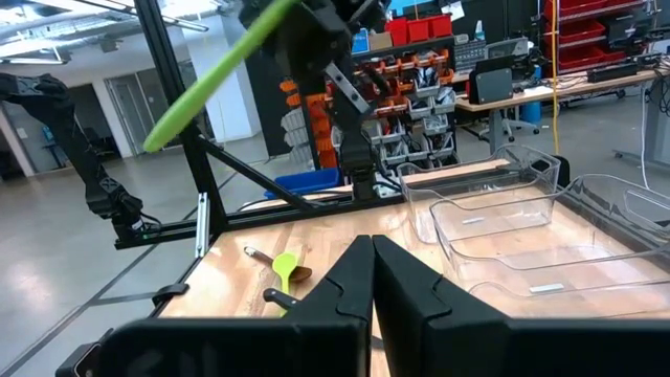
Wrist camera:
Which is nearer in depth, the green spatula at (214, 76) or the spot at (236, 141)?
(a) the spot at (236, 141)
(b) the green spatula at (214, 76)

b

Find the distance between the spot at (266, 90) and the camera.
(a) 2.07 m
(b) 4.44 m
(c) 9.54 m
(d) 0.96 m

b

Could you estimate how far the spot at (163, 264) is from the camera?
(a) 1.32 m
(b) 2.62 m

b

